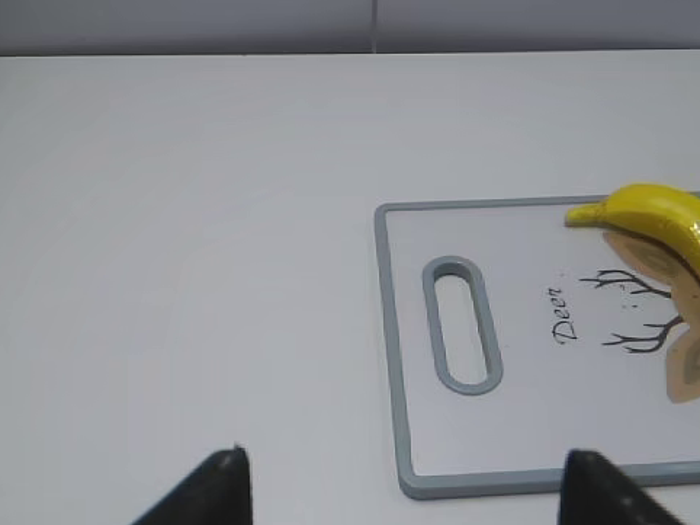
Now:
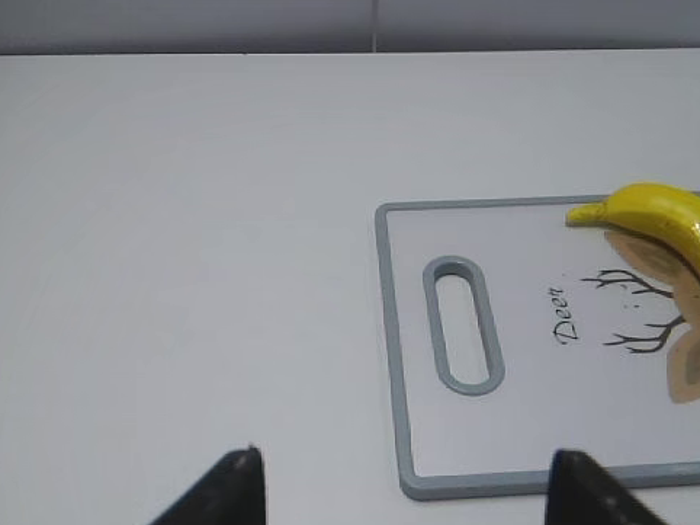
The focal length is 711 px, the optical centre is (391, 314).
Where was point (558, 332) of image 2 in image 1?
[557, 332]
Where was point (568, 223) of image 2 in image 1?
[567, 223]
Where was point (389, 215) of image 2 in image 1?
[389, 216]
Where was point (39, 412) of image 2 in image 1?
[40, 412]
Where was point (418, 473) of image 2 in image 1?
[418, 472]
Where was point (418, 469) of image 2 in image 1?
[417, 468]
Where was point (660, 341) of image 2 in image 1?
[658, 340]
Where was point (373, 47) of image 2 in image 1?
[374, 47]
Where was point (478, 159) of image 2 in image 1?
[477, 159]
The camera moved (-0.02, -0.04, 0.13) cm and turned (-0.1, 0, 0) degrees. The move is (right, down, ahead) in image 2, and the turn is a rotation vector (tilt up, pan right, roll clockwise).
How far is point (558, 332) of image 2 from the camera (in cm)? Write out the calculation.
Match in image 1: (557, 332)
Lens distortion: small
Without the rotation = (557, 332) rotated by (0.1, 0, 0) degrees = (557, 331)
Shift in x = 557 − 558 = -1 px, too small to triangulate
Depth ≈ 44.3 cm
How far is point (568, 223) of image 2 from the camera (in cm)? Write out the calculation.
Match in image 1: (567, 223)
Lens distortion: small
Without the rotation = (567, 223) rotated by (0.1, 0, 0) degrees = (567, 222)
Shift in x = 567 − 568 = -1 px, too small to triangulate
Depth ≈ 50.7 cm
